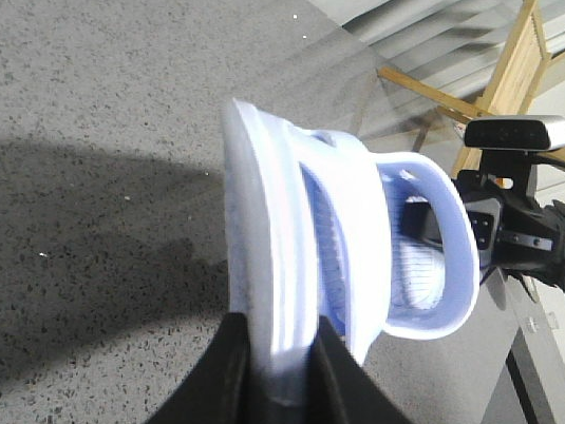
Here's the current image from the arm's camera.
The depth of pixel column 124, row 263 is 288 millimetres.
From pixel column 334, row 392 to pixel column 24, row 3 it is 290 millimetres.
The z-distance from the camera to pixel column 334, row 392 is 82 millimetres.
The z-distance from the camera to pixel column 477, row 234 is 352 millimetres.
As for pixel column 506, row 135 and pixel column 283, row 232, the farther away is pixel column 506, row 135.
